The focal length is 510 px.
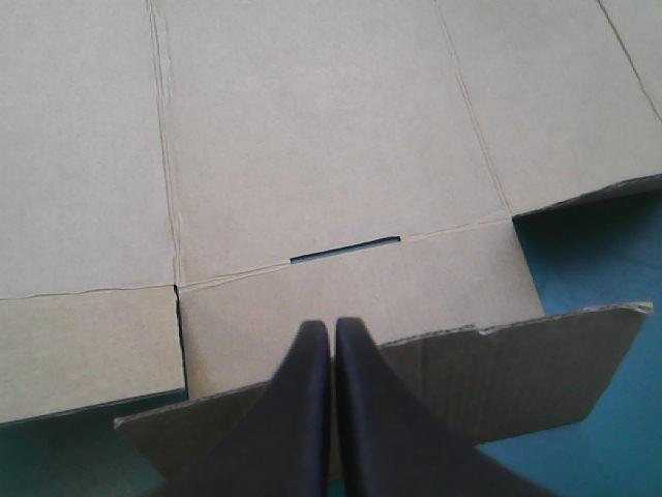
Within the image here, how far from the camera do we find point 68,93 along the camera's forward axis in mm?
301

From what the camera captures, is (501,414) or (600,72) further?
(600,72)

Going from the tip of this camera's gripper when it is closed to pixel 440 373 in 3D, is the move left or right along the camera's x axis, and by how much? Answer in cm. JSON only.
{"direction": "right", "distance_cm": 3.6}

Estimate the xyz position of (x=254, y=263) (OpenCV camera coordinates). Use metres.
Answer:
(-0.037, 0.021, 0.263)

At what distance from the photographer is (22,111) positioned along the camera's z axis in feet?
0.975

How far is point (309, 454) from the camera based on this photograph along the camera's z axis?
0.067m

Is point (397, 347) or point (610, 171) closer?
point (397, 347)

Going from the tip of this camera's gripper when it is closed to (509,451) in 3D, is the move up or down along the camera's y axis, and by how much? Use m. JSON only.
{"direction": "down", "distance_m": 0.070}

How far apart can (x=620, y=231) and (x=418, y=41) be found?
154 mm

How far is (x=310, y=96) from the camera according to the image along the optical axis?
0.297m

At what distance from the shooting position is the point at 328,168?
0.281 m

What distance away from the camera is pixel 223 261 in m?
0.264

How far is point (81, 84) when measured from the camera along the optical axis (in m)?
0.303

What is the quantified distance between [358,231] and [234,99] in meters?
0.108

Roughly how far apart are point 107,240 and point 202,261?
5.2 cm

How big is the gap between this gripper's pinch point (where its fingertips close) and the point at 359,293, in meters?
0.137

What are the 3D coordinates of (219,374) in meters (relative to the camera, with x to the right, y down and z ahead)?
(-0.051, 0.072, 0.244)

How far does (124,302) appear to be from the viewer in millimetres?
244

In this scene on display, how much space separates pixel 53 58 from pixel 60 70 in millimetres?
11

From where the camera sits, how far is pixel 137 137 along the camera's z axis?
0.290 metres

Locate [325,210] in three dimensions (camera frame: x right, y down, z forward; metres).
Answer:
(-0.001, -0.007, 0.272)

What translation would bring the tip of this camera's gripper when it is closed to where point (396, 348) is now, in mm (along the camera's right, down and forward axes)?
(20, 7, 37)

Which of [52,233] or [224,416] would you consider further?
[52,233]

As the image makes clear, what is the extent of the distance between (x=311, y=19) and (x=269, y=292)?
6.78 inches
